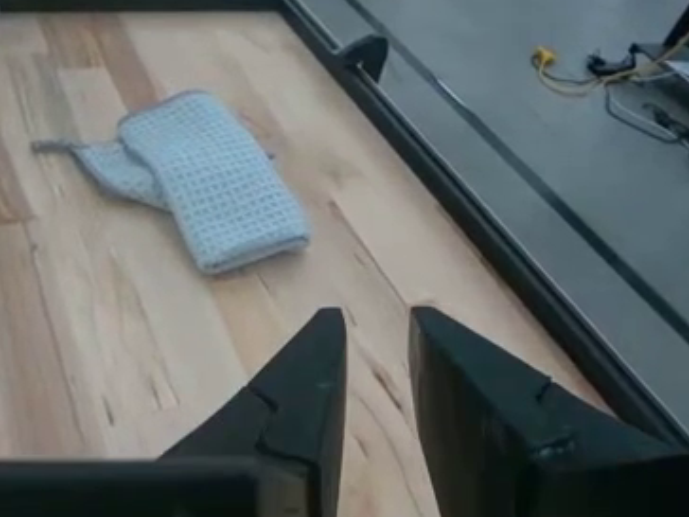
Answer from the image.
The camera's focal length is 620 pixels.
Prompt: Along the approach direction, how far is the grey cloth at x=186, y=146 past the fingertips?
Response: 35.6cm

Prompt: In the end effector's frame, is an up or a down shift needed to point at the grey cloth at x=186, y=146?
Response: down

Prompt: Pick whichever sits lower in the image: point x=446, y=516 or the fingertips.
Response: point x=446, y=516

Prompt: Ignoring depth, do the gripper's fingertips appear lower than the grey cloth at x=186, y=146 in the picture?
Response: yes

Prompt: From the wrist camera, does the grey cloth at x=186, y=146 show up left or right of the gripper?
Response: left

